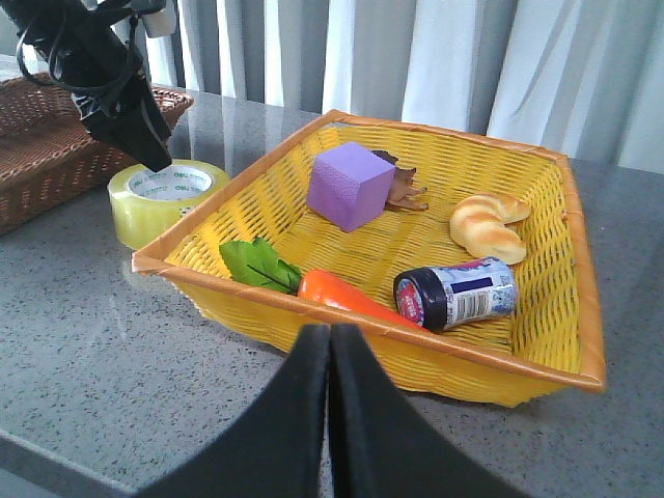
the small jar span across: 42mm
